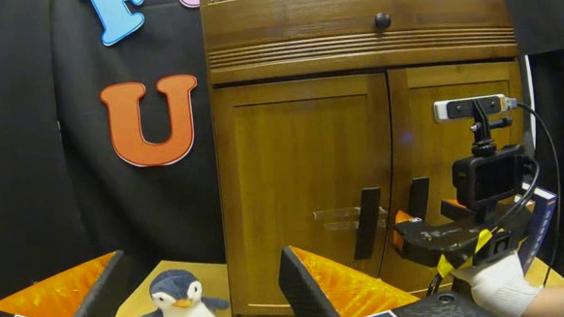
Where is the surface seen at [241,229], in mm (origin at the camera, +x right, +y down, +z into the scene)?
(-64, 139, 518)

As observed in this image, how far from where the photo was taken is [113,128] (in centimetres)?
82.3

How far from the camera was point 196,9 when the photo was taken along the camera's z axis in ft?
2.630

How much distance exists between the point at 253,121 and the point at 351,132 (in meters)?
0.153

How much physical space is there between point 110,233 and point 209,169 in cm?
43.3

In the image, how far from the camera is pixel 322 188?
496 millimetres

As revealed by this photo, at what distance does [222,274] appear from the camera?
863 millimetres

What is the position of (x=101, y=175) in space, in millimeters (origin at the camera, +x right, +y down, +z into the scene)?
(-550, 77, 841)

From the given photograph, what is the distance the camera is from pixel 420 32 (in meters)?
0.425

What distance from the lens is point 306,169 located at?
489 millimetres

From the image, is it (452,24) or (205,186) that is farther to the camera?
(205,186)

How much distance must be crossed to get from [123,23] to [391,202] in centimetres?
90.4

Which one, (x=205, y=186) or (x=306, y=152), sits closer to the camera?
(x=306, y=152)

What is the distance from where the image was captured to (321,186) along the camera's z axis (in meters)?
0.495

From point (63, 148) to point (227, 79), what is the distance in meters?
0.686

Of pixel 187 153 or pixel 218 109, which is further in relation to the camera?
pixel 187 153

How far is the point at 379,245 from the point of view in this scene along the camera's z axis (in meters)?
0.519

